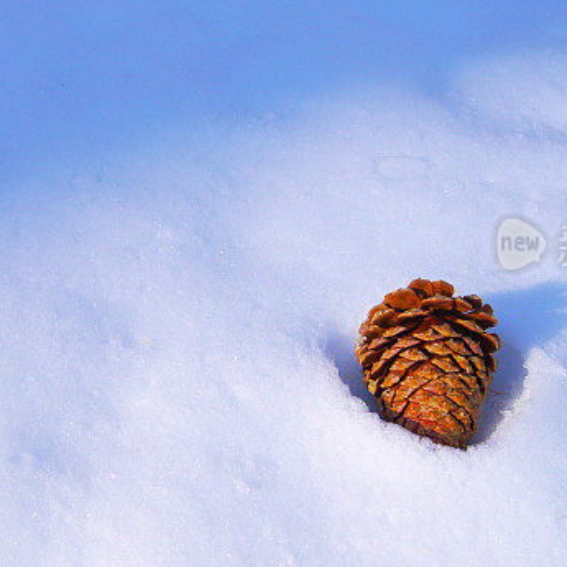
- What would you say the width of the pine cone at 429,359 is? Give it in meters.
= 0.059
